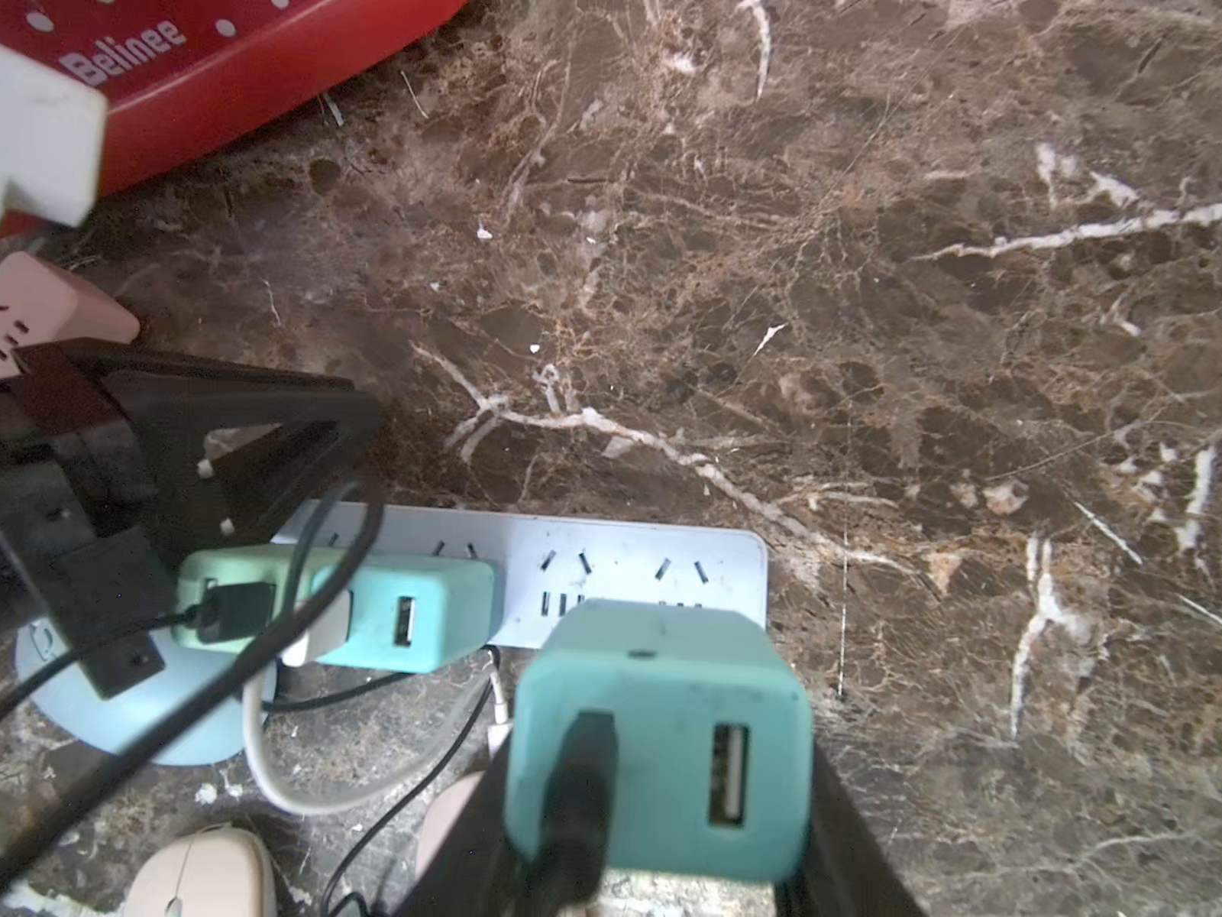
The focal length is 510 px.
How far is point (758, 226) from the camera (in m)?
0.226
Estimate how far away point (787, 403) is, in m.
0.215
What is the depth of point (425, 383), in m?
0.229
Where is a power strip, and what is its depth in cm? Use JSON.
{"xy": [564, 562], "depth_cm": 18.9}
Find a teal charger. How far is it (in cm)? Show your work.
Position in the image: (702, 695)
Opposite edges: (514, 725), (812, 752)
Span in pixels = sqrt((812 - 514)^2 + (752 - 725)^2) = 299 px
Real span: about 4.0 cm
Depth = focal length * real span / span in pixels = 510 * 4.0 / 299 = 6.8 cm
